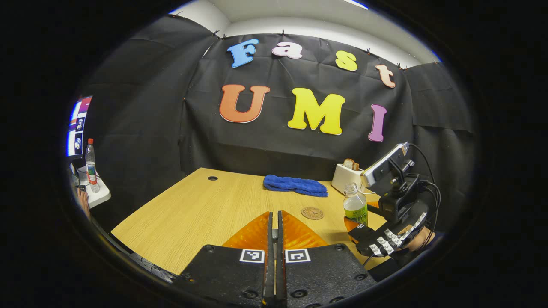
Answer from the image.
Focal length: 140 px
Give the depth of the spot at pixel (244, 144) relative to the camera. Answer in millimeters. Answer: 765 millimeters.
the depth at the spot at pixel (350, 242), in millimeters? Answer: 270 millimeters.
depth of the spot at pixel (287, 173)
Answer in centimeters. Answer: 78.8 centimeters.
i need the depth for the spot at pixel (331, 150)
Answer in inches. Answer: 29.8 inches.
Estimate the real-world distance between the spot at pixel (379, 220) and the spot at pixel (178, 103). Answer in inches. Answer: 50.1 inches.
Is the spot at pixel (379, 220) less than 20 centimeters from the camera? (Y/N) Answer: N.
